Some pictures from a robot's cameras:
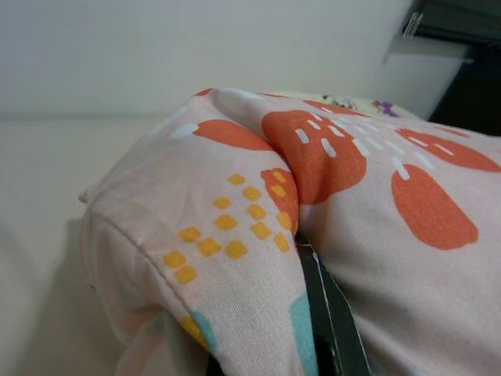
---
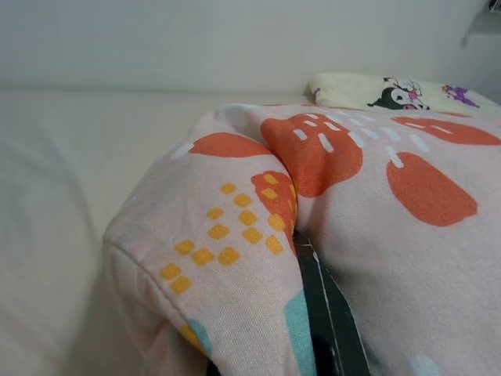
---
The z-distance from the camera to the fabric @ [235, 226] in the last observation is 0.077 meters.
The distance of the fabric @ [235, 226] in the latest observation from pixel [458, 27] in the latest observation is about 1.305 meters.
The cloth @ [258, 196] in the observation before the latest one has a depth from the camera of 0.087 meters.
